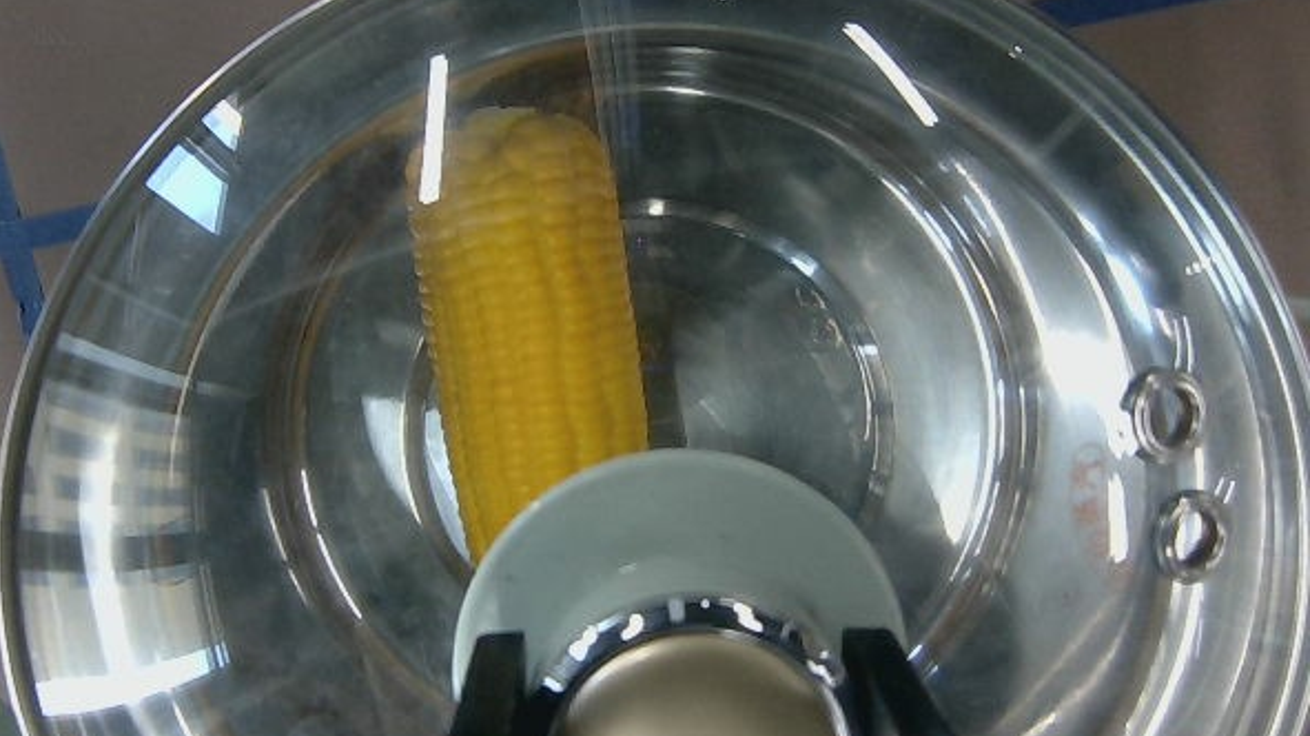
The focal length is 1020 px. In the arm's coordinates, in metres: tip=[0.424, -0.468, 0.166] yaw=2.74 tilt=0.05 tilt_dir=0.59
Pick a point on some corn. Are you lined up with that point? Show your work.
Corn: pixel (519, 247)
Spot straight below the gripper: (683, 686)
Error right in the picture ≈ -0.032 m
Error up in the picture ≈ 0.063 m
Picture right, in the arm's axes = (cos(yaw), sin(yaw)) = (cos(2.74), sin(2.74)) = (-0.920, 0.391)
Picture up, in the arm's axes = (-sin(yaw), cos(yaw)) = (-0.391, -0.920)
Move = error right × picture right + error up × picture up = -0.032 × (-0.920, 0.391) + 0.063 × (-0.391, -0.920) = (0.005, -0.070) m
Target = tip + move = (0.424, -0.468) + (0.005, -0.070) = (0.429, -0.538) m
Length of the move = √(0.005² + (-0.070)²) = 0.070 m
Lined up (within 0.02 m)? 0.070 ≥ 0.02, so no
